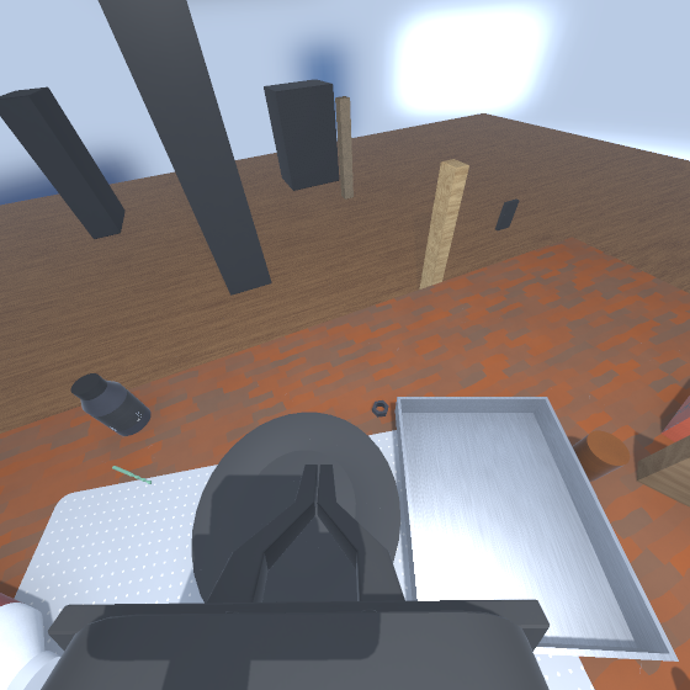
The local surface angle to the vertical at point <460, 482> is 90°.
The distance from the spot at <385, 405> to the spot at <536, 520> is 19.6 centimeters.
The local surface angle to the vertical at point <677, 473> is 0°.
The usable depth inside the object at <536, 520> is 3.3 centimeters.
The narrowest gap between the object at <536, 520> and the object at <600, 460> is 0.8 centimeters.
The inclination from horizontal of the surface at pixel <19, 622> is 70°.
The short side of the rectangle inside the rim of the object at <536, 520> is 17.3 centimeters.
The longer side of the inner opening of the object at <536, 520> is 21.1 centimeters.
